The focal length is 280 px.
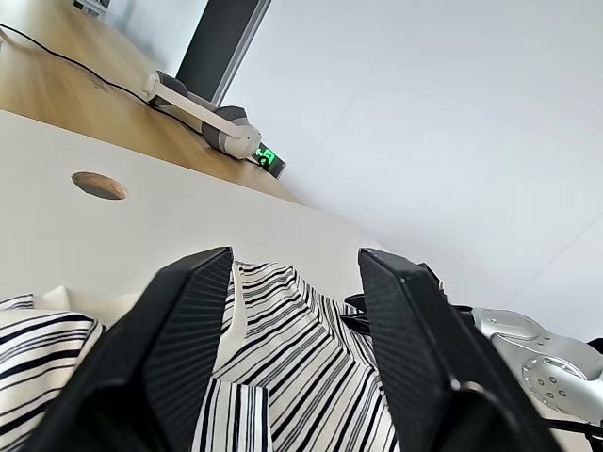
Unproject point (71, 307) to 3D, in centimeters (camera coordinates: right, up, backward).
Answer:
(-14.6, -4.1, -17.8)

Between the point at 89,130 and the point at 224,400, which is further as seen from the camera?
the point at 89,130

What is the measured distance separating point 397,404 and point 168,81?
0.789 metres

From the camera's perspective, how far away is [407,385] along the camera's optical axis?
0.210 ft

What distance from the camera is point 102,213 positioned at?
0.869ft

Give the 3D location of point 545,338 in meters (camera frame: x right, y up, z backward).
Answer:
(0.252, -0.101, -0.297)

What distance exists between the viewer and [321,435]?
20.4 cm

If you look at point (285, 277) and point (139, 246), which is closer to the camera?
point (139, 246)

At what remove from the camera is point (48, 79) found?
0.436 metres

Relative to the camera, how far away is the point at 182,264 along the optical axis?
80 millimetres

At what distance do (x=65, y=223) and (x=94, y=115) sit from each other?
304mm

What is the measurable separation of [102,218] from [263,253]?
18.4cm

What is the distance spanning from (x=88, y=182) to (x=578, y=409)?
0.528 metres

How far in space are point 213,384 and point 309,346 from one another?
0.117 m

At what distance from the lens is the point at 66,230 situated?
0.224 meters

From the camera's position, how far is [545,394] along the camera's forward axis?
0.923 ft

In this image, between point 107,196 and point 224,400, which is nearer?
point 224,400

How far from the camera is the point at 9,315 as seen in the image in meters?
0.147

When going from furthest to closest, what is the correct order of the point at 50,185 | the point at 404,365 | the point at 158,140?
the point at 158,140 → the point at 50,185 → the point at 404,365

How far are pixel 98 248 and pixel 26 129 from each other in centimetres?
19.0

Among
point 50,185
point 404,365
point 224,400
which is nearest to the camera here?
point 404,365

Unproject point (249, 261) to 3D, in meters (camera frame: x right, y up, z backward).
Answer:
(-0.069, -0.024, -0.350)

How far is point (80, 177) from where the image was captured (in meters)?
0.287
